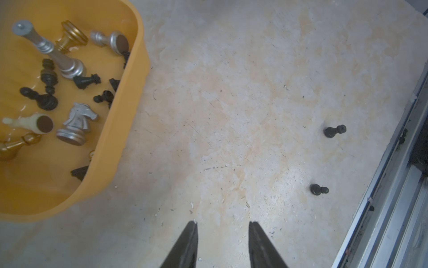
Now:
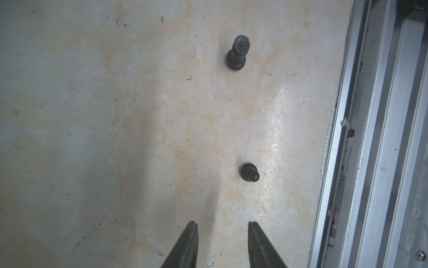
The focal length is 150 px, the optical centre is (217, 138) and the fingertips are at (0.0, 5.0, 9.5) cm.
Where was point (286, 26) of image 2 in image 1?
[356, 133]
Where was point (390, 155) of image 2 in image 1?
[394, 231]
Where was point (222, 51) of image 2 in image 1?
[324, 125]
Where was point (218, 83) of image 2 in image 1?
[316, 137]
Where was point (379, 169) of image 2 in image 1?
[385, 238]
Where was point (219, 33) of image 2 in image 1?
[325, 117]
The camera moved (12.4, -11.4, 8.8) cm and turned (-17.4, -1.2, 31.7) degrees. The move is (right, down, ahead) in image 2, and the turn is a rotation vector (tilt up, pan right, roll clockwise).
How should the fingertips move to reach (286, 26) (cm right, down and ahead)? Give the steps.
In image 1: (356, 133)
Lens distortion: small
Without the rotation = (356, 133) rotated by (17.4, 1.2, -31.7) degrees = (342, -2)
Parallax in x = 342 − 286 = 56 px
Pixels from centre = 342 − 217 = 125 px
Depth = (focal length × move right − pixels from centre × move ahead) ÷ parallax = (150 × 12.4 − 125 × 8.8) ÷ 56 = (1860 − 1100) ÷ 56 = 760 ÷ 56 = 13.6 cm
Right of the camera ≈ 6.3 cm
Down from the camera ≈ -9.6 cm
From the fingertips = (right, down, depth) − fingertips = (6.3, -9.6, 13.6) − (0.0, 5.0, 9.5) = (6.3, -14.6, 4.1) cm
Would the fingertips close on that exact spot? no
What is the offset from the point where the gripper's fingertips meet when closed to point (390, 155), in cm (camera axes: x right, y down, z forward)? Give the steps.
In image 1: (394, 231)
Lens distortion: small, but non-square pixels can throw off triangulation
Estimated depth ≈ 14.3 cm
Right of the camera ≈ 16.6 cm
Down from the camera ≈ 1.4 cm
From the fingertips = (right, down, depth) − fingertips = (16.6, 1.4, 14.3) − (0.0, 5.0, 9.5) = (16.6, -3.6, 4.8) cm
Would the fingertips close on that exact spot? no
